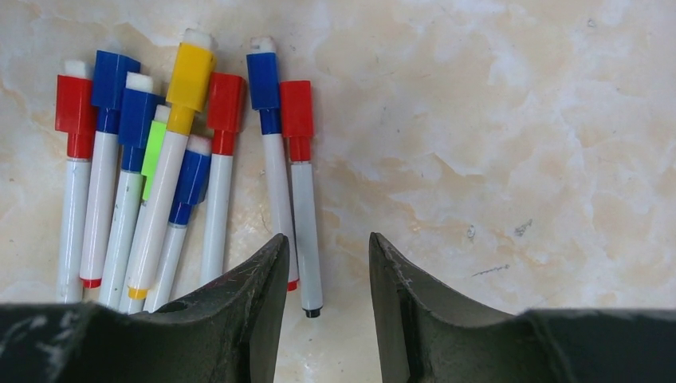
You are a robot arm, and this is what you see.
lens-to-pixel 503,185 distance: 16 centimetres.
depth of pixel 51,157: 16 centimetres.
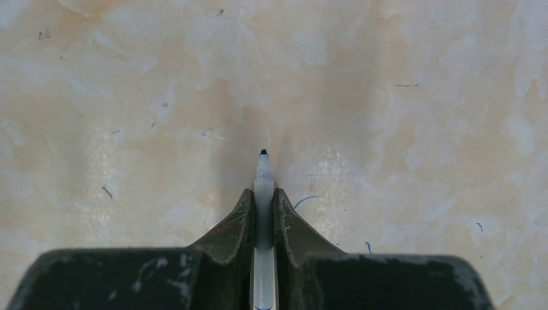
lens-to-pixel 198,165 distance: 15 centimetres.
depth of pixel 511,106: 15 centimetres.
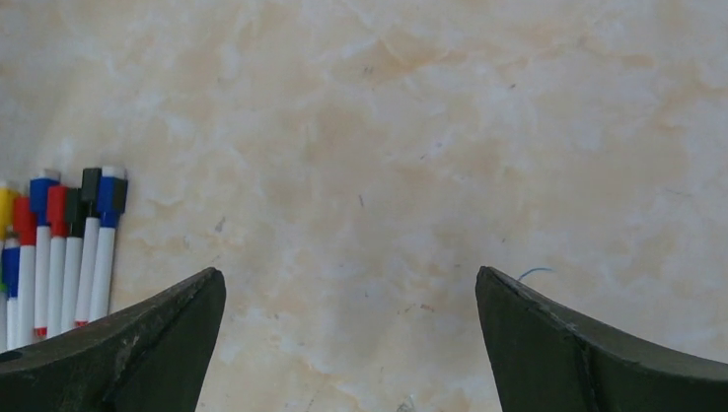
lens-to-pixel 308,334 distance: 25 centimetres.
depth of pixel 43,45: 32 centimetres.
